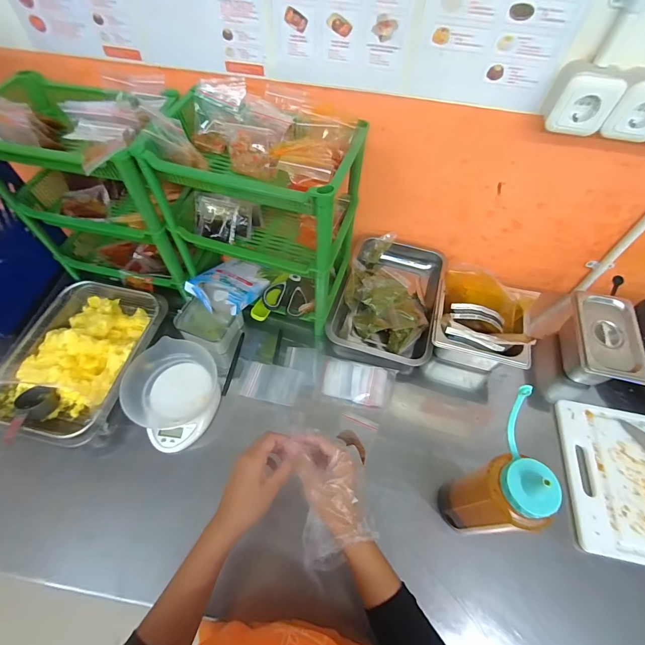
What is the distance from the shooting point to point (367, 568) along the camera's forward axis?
0.39m

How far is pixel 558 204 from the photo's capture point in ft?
2.31

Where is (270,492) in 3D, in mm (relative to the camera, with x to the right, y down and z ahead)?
(-64, 208, 428)

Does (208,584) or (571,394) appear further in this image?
(571,394)

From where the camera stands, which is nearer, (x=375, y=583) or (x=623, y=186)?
(x=375, y=583)

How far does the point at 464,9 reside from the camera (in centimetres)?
49.2

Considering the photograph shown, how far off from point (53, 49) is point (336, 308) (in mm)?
704

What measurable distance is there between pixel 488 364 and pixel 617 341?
22.1 centimetres

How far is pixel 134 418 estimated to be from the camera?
0.60m

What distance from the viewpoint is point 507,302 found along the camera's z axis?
0.60 metres

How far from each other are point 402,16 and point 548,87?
10.00 inches

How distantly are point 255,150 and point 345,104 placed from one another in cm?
22.7

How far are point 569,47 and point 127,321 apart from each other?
2.830ft

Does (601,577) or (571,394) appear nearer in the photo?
(601,577)

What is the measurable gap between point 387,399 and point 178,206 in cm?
52.5

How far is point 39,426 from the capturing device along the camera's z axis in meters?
0.61

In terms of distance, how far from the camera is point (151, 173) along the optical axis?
51.5cm

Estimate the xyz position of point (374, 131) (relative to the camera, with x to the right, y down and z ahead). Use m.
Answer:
(0.099, -0.366, 0.671)

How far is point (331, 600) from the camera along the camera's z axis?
52.3 cm

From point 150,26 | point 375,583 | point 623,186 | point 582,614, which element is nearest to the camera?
point 375,583

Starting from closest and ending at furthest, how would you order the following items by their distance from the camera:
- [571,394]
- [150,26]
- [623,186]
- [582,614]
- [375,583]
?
1. [375,583]
2. [582,614]
3. [150,26]
4. [623,186]
5. [571,394]

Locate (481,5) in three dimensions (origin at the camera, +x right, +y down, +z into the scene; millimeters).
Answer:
(221, -441, 486)

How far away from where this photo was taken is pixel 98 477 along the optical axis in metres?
0.58
